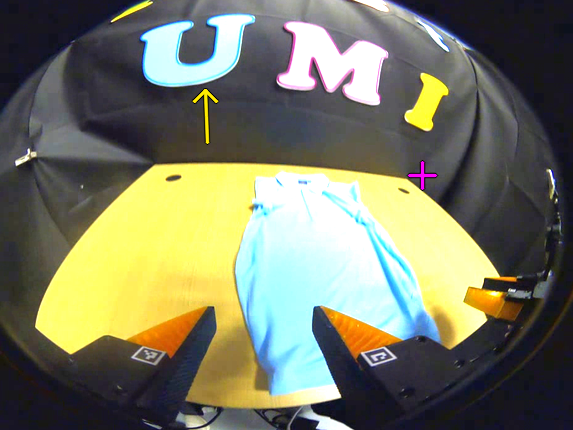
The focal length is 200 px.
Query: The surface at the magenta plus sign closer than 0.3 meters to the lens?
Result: No
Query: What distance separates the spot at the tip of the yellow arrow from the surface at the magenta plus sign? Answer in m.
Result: 0.881
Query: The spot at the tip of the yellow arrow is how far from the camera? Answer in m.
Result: 0.398
